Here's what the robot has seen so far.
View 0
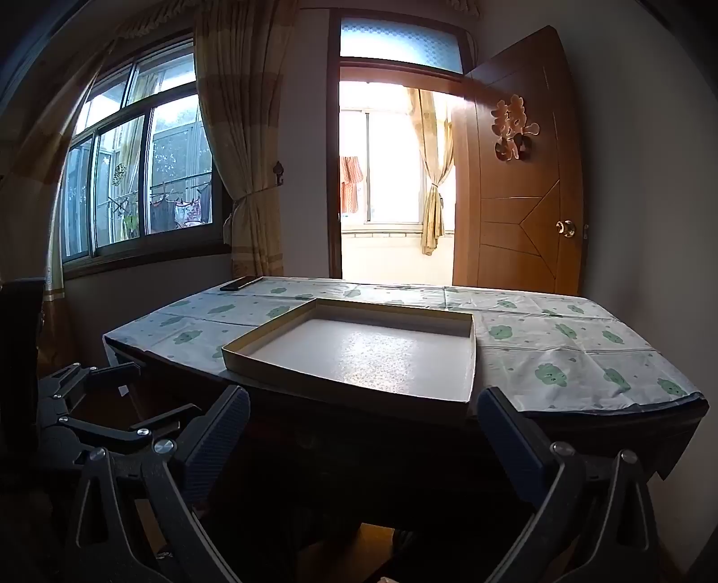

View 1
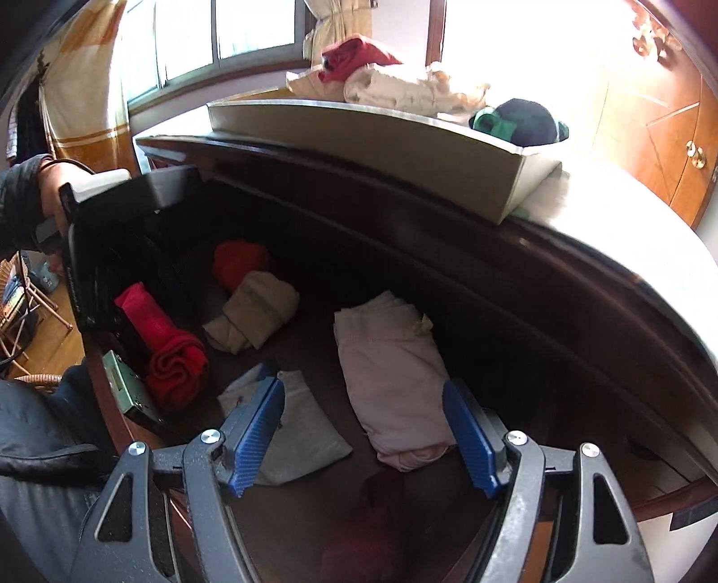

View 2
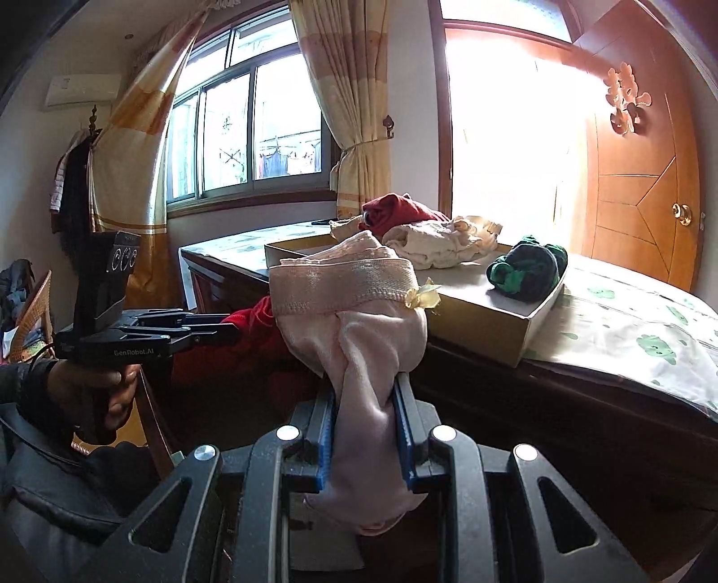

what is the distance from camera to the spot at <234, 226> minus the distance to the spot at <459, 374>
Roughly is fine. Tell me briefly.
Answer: 139 centimetres behind.
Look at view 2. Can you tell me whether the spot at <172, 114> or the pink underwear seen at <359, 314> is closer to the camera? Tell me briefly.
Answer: Going with the pink underwear seen at <359, 314>.
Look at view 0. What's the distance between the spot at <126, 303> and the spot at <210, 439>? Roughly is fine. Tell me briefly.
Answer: That's roughly 160 centimetres.
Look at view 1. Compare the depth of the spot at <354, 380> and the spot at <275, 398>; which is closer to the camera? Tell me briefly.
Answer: Should be the spot at <275, 398>.
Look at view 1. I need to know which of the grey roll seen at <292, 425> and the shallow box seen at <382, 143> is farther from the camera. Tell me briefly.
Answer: The more distant is the grey roll.
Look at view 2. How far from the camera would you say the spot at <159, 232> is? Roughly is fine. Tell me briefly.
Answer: That's 156 centimetres.
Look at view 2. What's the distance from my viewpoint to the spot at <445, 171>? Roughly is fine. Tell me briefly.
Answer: Its depth is about 115 centimetres.
